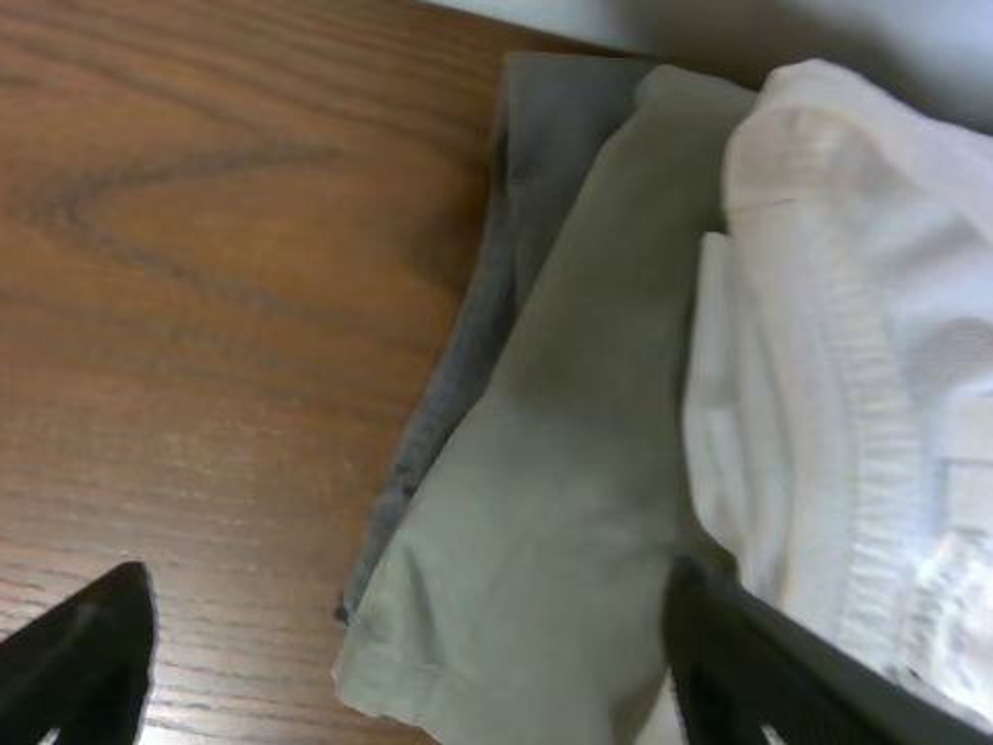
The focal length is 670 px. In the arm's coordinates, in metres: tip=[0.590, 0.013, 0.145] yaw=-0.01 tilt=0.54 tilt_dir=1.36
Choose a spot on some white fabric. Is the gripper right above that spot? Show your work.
White fabric: pixel (886, 317)
Where the gripper would land: (355, 507)
Offset right in the image ≈ 0.112 m
Offset up in the image ≈ 0.052 m
Image right, in the arm's axes = (cos(yaw), sin(yaw)) = (cos(-0.01), sin(-0.01)) = (1.000, -0.010)
Image up, in the arm's axes = (-sin(yaw), cos(yaw)) = (0.010, 1.000)
Move = offset right · image right + offset up · image up = 0.112 · (1.000, -0.010) + 0.052 · (0.010, 1.000) = (0.113, 0.051) m
New position = tip + move = (0.590, 0.013) + (0.113, 0.051) = (0.703, 0.064) m
Distance to move = √(0.113² + 0.051²) = 0.124 m
Lined up (within 0.02 m)? 0.124 ≥ 0.02, so no
